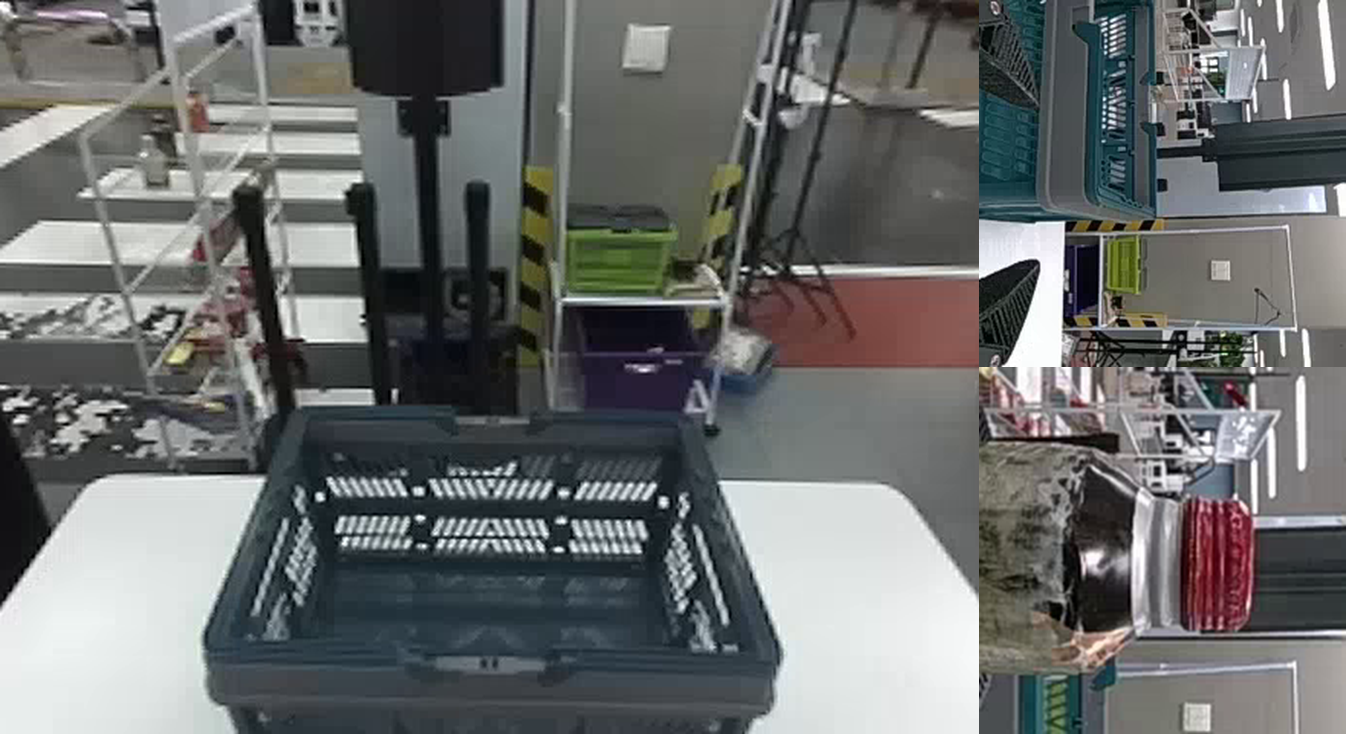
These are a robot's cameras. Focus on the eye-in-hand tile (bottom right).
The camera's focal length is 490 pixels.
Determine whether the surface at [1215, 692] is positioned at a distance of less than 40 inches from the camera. No.
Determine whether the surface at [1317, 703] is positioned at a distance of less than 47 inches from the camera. No.
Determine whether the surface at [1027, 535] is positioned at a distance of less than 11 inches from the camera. Yes.
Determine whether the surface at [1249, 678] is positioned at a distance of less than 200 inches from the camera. Yes.
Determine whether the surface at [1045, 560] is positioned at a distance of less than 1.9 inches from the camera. No.
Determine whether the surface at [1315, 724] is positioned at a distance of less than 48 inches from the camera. No.
